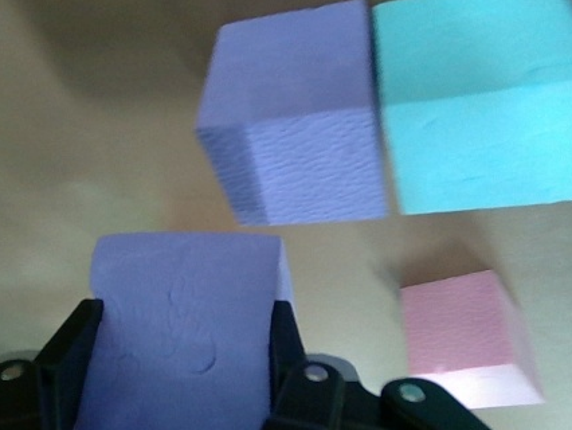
If you extend the line from the blue block at [497, 71] through the purple-blue block at [288, 126] beyond the purple-blue block at [288, 126], does it keep heading right or left horizontally? Answer: left
If the wrist camera rolled 180 degrees about its lens axis, on which side of the blue block at [497, 71] would the purple-blue block at [288, 126] appear, right or left? Answer: right
